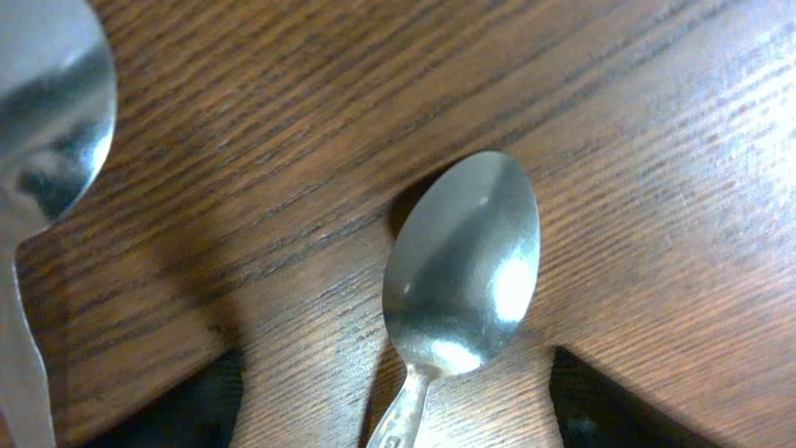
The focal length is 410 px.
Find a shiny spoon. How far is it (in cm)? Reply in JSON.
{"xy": [463, 265], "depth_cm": 7.7}
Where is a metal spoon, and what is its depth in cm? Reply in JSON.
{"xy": [56, 60], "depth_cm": 6.8}
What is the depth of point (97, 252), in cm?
8.6
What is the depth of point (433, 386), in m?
0.10
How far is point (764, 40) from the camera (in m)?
0.07
